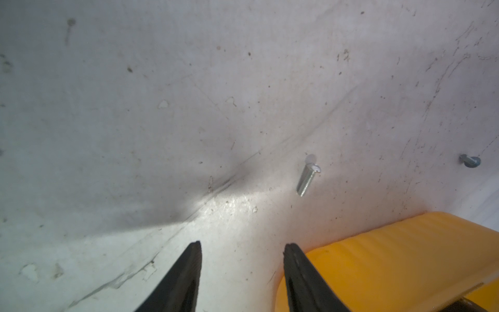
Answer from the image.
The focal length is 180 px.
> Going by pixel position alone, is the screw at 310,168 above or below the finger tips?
above
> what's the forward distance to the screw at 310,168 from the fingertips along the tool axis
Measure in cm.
4.1cm
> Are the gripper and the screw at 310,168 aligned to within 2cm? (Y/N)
N
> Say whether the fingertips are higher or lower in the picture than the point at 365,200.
lower
